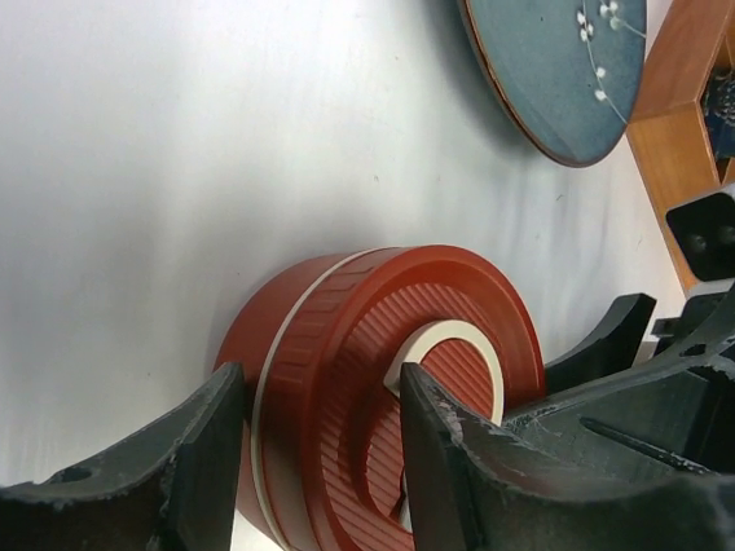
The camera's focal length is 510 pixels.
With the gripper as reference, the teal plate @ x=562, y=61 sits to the right.
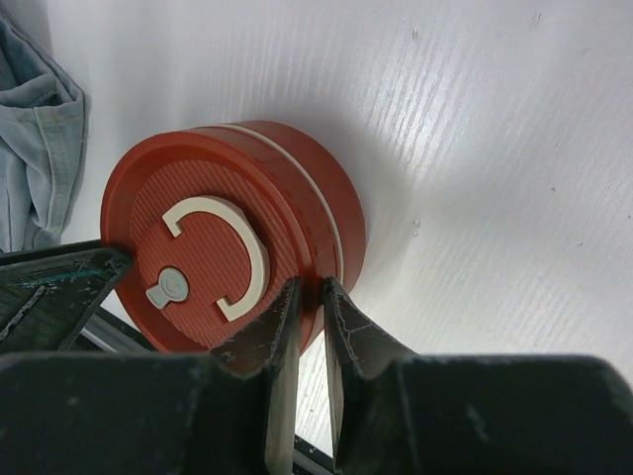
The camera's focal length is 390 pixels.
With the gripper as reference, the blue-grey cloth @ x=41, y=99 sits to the left.
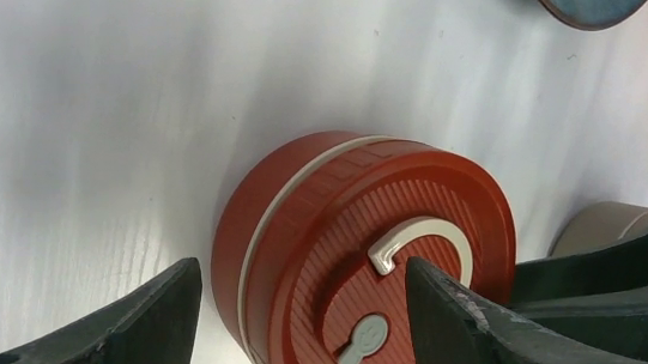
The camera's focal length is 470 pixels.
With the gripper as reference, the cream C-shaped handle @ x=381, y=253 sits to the right.
